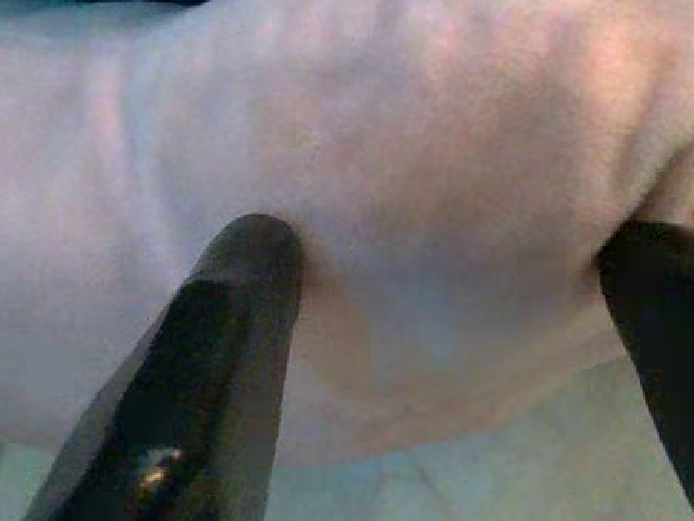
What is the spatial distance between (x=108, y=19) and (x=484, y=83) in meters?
0.094

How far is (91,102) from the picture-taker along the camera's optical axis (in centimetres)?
12.1

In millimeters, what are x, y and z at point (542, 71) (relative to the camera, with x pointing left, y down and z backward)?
(-25, -25, -78)

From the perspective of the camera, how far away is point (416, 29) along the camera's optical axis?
83 millimetres

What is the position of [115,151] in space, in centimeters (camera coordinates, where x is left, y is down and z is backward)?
(4.4, -2.1, -11.7)

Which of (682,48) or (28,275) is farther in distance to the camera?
(28,275)

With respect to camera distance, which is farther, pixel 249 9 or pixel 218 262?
pixel 249 9

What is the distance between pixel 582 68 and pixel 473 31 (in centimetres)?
1.5

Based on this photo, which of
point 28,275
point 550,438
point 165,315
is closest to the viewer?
point 165,315

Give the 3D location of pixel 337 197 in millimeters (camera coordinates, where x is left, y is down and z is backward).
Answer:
(2, -10, -93)

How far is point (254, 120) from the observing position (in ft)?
0.322

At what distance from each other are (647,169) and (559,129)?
0.049ft

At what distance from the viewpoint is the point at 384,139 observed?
87 millimetres

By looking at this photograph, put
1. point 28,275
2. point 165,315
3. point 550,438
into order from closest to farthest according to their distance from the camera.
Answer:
point 165,315 → point 28,275 → point 550,438

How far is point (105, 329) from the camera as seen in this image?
13.0 centimetres

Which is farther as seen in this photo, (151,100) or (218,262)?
(151,100)

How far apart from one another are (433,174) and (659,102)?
31 mm

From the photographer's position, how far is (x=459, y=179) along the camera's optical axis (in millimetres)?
85

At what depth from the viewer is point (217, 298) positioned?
0.072 meters

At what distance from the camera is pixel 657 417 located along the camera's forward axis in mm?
85

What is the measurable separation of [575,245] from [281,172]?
0.151 feet

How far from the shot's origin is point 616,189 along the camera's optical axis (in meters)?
0.084

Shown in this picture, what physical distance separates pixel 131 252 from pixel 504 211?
0.072 meters
